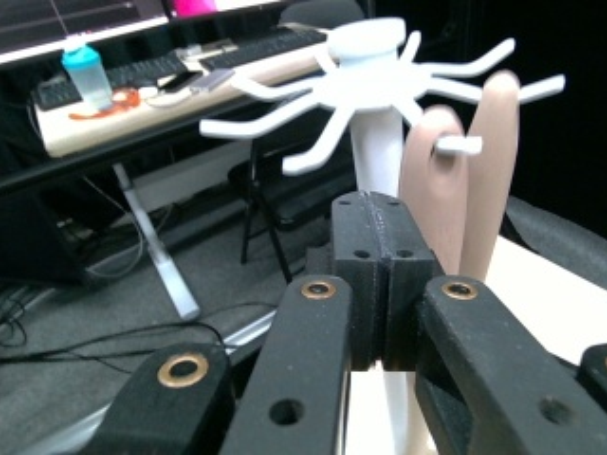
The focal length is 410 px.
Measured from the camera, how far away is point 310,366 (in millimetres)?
59

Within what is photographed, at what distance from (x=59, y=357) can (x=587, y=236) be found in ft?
6.27

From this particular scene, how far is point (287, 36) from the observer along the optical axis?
1.58 m

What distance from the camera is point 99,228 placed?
6.505ft

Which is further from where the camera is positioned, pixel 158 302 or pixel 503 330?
pixel 158 302

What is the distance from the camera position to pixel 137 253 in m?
1.85

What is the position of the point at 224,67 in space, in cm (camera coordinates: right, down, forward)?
(-24.6, -50.9, 132.1)

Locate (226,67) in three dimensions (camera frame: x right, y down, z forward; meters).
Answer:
(-0.240, -0.508, 1.320)

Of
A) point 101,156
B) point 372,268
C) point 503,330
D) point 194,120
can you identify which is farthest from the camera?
point 194,120

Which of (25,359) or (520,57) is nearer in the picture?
(520,57)

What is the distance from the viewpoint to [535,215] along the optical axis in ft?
5.15

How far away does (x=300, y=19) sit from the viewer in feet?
5.76

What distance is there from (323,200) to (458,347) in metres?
1.20

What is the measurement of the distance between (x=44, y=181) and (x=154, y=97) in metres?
0.40

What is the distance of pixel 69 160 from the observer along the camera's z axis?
881 millimetres

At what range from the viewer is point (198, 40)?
1638 mm

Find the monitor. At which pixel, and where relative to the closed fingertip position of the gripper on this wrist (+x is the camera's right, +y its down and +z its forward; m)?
(50, 29), offset (-0.782, -0.607, 1.185)

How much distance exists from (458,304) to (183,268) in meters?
1.75
